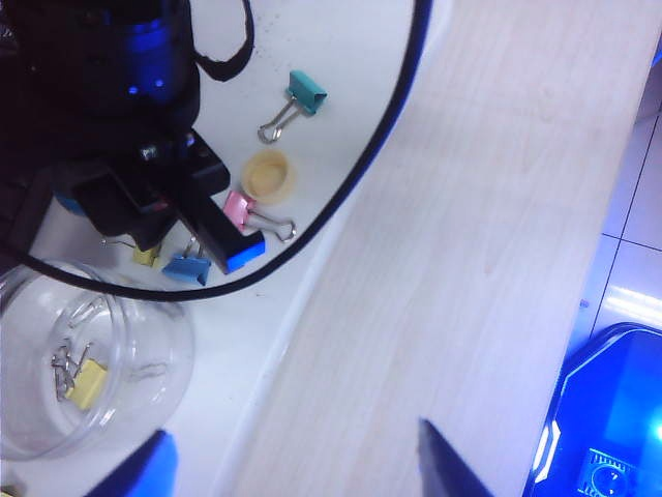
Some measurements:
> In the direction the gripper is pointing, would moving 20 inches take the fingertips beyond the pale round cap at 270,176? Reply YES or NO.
YES
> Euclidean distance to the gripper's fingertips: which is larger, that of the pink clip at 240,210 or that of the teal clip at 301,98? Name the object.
The teal clip
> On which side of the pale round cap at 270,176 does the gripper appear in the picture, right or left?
Right
